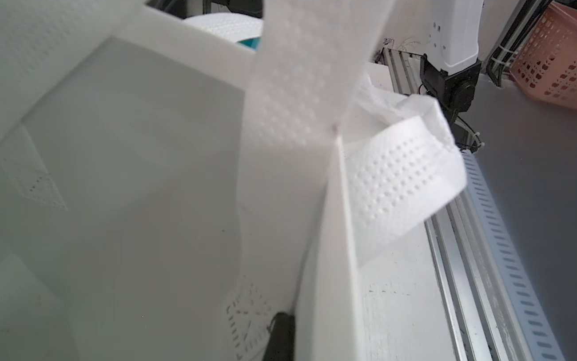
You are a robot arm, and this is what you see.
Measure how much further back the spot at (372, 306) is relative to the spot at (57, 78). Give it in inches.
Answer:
About 10.5 in further away.
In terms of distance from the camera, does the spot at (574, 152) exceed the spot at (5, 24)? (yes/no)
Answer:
yes
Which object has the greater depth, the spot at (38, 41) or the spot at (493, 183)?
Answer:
The farther one is the spot at (493, 183).
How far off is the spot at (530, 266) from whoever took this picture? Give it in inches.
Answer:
Maybe 16.3 in.
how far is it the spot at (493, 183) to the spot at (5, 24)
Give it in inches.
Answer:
That's roughly 24.2 in.
